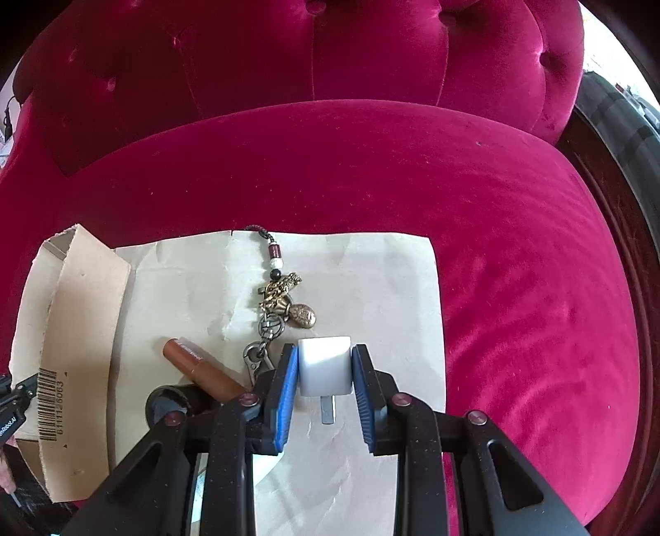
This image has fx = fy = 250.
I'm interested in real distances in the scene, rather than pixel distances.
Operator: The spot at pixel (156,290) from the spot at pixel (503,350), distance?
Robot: 10 inches
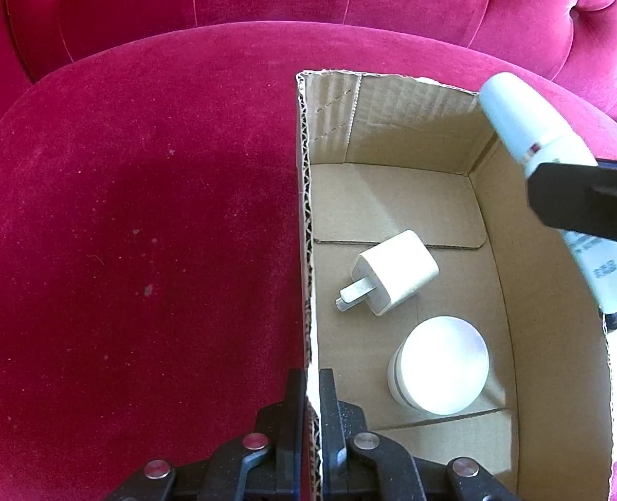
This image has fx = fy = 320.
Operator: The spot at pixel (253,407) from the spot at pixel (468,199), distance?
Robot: 7 inches
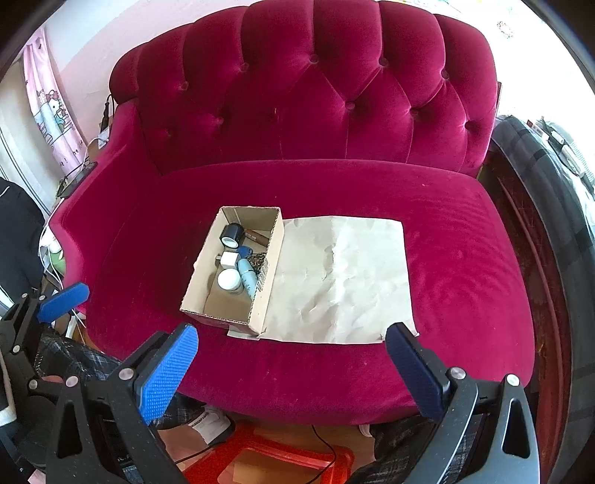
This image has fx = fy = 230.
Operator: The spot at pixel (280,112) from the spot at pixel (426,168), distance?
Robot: 17 inches
